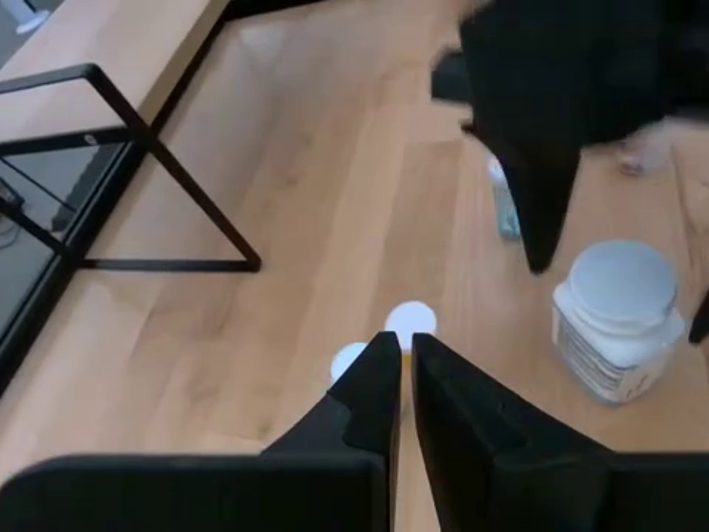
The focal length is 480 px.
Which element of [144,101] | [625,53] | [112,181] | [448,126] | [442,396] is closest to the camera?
[442,396]

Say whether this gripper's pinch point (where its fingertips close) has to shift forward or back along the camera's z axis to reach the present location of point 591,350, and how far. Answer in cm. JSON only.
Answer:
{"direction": "forward", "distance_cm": 9.5}

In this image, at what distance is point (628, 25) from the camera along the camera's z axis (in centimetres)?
10.2

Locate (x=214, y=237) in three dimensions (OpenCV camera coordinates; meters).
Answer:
(-0.120, -0.025, 0.412)

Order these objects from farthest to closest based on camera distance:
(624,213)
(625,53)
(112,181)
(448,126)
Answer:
(112,181)
(448,126)
(624,213)
(625,53)

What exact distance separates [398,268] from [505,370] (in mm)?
101

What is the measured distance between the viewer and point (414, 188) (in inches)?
14.51

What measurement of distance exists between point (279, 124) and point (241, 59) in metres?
0.16

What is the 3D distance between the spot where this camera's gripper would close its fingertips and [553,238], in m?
0.14

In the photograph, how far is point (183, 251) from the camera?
41.4 cm

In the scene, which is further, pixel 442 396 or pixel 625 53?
pixel 625 53

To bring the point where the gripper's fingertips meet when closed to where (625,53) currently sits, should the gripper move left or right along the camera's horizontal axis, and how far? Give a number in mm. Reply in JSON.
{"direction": "right", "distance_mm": 49}

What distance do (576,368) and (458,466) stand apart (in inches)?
7.85

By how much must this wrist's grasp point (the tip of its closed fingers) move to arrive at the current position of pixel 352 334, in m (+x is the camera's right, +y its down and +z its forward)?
(-0.012, 0.025, 0.204)

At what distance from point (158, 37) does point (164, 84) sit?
0.170ft

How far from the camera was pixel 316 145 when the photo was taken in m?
0.44

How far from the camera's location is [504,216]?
299mm

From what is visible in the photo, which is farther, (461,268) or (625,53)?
(461,268)

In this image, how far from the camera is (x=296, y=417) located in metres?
0.29

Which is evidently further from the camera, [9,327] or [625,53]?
[9,327]

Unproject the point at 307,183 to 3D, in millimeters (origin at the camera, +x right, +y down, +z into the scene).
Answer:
(-39, -70, 410)

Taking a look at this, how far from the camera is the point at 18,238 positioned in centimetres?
209.1

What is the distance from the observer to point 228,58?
588 mm

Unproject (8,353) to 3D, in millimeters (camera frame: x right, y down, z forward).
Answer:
(-286, 73, 393)

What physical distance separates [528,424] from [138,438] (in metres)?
0.32

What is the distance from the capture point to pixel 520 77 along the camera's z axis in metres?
0.12

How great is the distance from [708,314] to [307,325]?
22.7 cm
